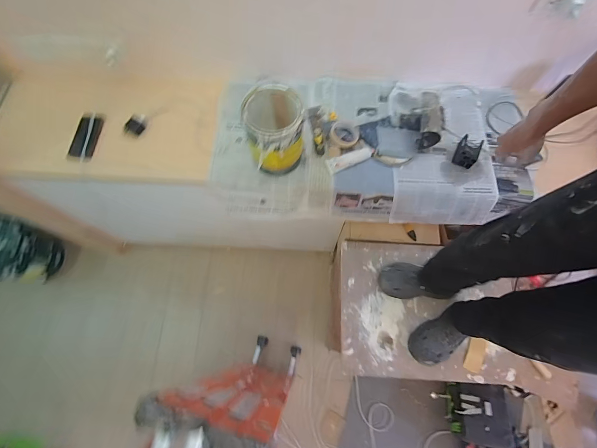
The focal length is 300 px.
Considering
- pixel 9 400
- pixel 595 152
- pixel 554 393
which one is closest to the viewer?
pixel 595 152

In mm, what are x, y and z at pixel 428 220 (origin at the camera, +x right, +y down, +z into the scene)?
(429, -12, 990)

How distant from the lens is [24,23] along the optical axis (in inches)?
35.33

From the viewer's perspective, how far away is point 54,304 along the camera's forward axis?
6.064 ft

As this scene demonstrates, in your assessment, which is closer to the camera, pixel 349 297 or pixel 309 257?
pixel 349 297

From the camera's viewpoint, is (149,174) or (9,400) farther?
(9,400)

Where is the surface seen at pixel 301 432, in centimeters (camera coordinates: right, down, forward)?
(1.5, 98.9, 142.9)

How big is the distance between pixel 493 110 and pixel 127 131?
1.236 meters

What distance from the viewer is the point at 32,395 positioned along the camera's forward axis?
5.209ft

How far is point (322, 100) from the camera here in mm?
1033

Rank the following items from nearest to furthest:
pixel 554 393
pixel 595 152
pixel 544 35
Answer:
pixel 544 35
pixel 595 152
pixel 554 393

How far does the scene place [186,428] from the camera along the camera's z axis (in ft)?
1.538

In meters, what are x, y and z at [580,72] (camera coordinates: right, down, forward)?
(0.368, -0.198, 0.391)

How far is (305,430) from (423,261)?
39.55 inches

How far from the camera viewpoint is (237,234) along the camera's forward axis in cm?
163.3

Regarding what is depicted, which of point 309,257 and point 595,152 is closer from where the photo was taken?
point 595,152

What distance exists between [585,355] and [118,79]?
4.535 ft

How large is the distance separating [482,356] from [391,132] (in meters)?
0.818

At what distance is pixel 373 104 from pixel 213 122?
0.550 meters

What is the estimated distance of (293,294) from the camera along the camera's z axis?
5.553ft

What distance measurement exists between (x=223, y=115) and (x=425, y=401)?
160.4cm

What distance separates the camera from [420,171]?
37.40 inches

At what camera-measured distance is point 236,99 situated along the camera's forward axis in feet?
3.308
